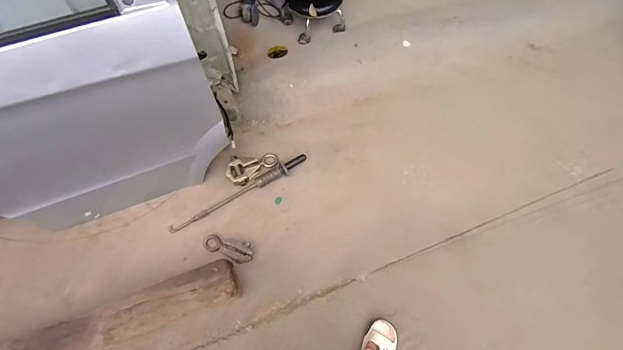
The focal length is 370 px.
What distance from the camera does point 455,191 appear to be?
147.5cm

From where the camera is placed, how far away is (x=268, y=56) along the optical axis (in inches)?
67.32

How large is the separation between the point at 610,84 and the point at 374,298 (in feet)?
4.578

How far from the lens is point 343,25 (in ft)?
5.623

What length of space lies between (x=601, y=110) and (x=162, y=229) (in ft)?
6.120

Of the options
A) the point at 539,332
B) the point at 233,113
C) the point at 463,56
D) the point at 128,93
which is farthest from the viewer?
the point at 463,56

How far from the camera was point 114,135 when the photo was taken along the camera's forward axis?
1162 millimetres

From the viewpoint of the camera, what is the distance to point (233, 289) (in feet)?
3.985

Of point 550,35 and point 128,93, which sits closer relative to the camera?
point 128,93

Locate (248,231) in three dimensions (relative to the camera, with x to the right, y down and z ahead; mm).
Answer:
(-235, 215, 1387)

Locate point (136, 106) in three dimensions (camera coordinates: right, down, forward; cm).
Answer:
(-52.8, -20.7, 110.9)

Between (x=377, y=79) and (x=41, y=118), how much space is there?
4.047 ft

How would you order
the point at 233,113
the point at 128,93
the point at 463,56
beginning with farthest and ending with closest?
the point at 463,56 > the point at 233,113 > the point at 128,93

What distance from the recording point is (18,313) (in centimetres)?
125.8

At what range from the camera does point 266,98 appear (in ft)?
5.226

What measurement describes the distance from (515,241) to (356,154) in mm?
669

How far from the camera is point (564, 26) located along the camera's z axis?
172.7cm

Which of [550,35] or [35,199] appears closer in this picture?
[35,199]

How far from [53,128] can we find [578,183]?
1823 millimetres

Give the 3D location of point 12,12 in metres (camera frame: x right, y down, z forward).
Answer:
(-0.977, -0.532, 1.205)

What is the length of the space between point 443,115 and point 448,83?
6.50 inches

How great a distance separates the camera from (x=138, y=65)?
1.001m

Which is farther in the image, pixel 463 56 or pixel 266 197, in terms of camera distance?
pixel 463 56
